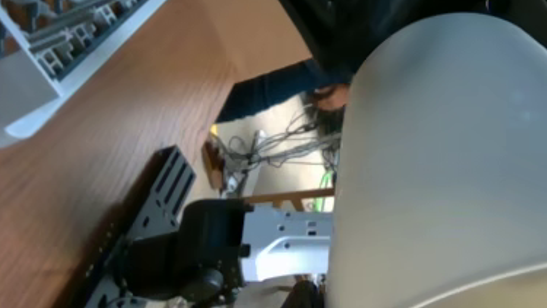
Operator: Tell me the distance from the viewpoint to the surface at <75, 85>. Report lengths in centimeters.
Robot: 51.2 centimeters from the camera.
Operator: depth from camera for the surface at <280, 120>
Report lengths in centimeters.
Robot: Roughly 300.6 centimeters from the viewpoint.
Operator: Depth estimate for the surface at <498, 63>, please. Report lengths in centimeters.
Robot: About 8.3 centimeters.
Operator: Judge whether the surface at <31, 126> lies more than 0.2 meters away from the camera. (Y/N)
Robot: Y.
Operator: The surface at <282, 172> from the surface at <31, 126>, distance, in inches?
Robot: Close to 98.7 inches.
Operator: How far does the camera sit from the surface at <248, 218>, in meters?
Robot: The camera is 0.466 meters from the surface at <248, 218>.
